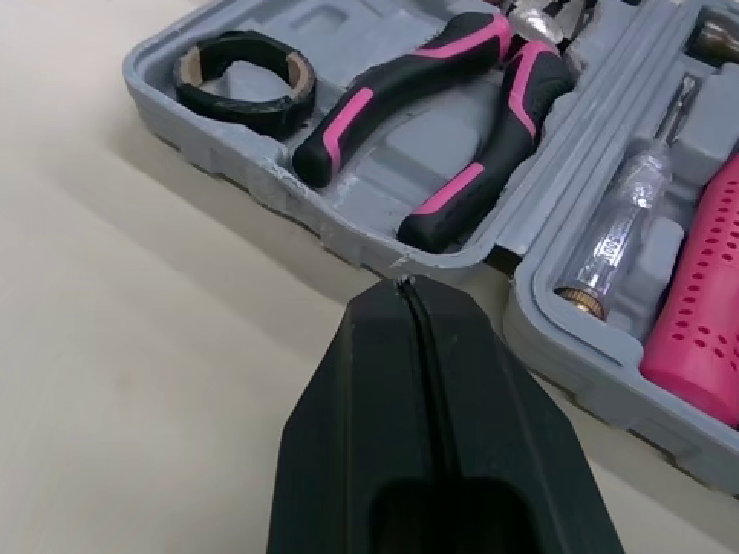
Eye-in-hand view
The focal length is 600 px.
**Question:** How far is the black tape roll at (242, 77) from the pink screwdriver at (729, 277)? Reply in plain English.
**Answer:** The distance of the black tape roll at (242, 77) from the pink screwdriver at (729, 277) is about 152 mm.

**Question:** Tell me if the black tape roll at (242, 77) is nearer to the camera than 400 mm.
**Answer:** Yep.

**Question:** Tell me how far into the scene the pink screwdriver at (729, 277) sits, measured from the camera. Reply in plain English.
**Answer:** The depth at the pink screwdriver at (729, 277) is 157 mm.

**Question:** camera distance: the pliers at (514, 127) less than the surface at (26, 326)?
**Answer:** Nope.

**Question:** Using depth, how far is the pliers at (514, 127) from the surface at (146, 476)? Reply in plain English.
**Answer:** Going straight from the pliers at (514, 127) to the surface at (146, 476) covers 139 mm.

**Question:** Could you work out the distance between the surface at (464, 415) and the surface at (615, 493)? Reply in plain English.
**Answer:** The surface at (464, 415) and the surface at (615, 493) are 97 mm apart.

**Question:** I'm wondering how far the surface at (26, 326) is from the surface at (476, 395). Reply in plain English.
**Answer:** Going straight from the surface at (476, 395) to the surface at (26, 326) covers 124 mm.

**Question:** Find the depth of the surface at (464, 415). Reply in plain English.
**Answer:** The surface at (464, 415) appears at a camera distance of 63 mm.

